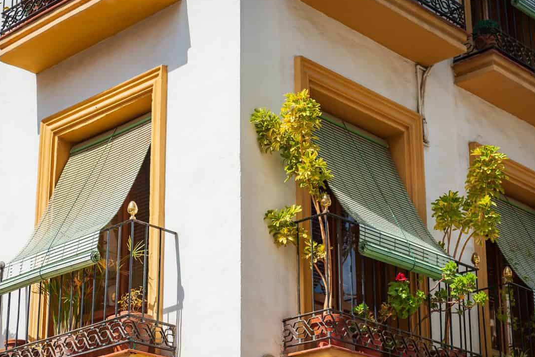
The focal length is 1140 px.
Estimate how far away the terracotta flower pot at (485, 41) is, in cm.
1187.5
